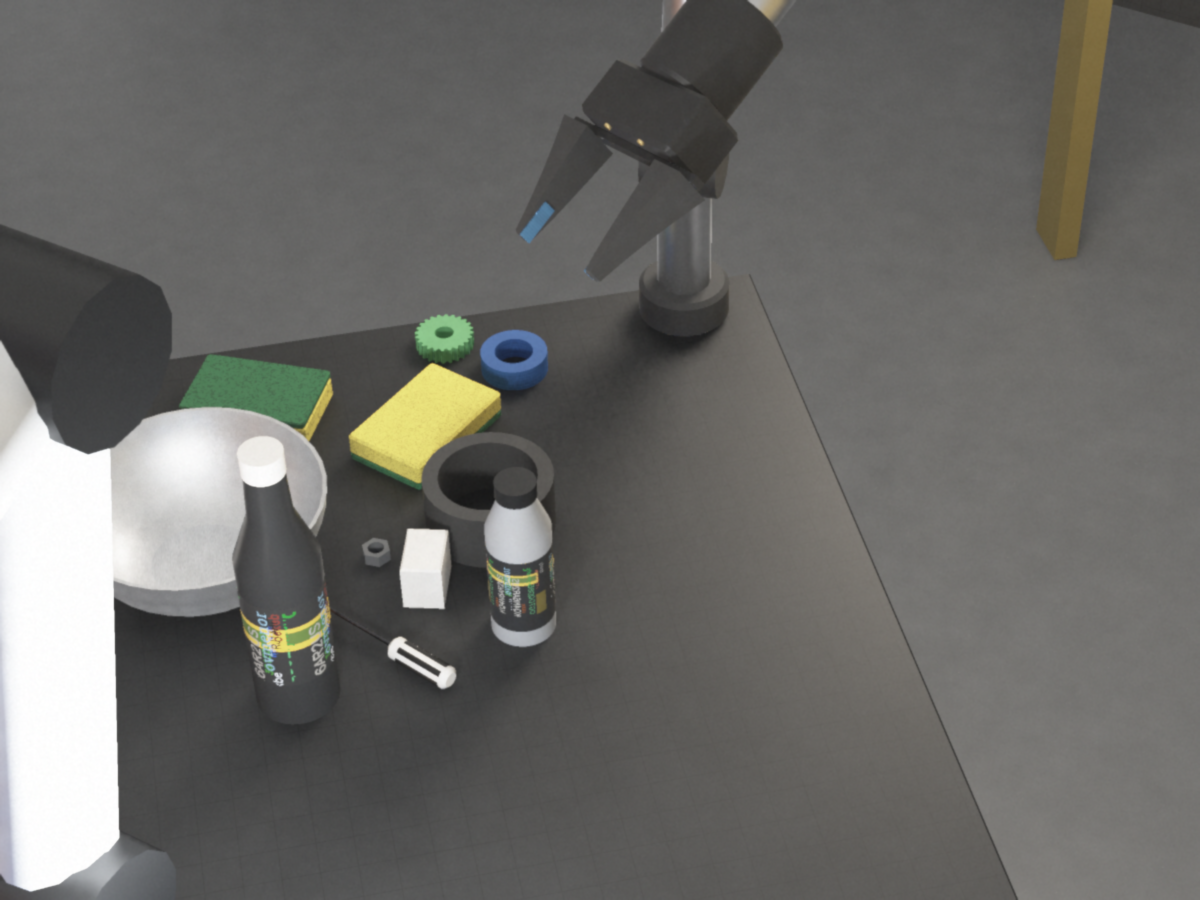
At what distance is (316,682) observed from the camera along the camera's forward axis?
64.39 inches

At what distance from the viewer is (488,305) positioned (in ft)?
11.525

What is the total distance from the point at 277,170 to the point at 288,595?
2305 mm

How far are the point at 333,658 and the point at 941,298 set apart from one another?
2.017m

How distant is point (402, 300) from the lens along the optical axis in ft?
11.570

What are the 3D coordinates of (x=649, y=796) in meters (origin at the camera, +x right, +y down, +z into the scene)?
(0.034, 0.236, 1.599)

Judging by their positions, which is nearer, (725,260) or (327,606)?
(327,606)

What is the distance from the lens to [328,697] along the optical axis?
165.5 cm

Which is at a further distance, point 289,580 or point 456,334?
point 456,334

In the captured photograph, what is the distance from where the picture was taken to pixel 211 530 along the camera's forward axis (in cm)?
179.9

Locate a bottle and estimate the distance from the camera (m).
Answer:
(520, 561), 1.649 m

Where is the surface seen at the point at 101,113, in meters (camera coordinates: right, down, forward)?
(-0.834, -0.563, 3.924)

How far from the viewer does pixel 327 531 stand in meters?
1.802

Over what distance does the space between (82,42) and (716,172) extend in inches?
98.06

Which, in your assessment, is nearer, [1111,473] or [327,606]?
[327,606]

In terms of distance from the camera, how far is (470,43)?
4063 mm

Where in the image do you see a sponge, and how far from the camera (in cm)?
(423, 423), 185.6 cm

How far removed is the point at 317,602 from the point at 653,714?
251 mm

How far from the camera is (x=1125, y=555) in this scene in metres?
3.085
